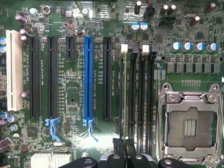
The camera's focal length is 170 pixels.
the processor socket at (190,125) depth: 7.4 inches
the green board at (72,102) distance from viewpoint: 7.6 inches
estimated depth of the point at (108,92): 7.5 inches
the point at (210,78) distance from lens: 7.4 inches
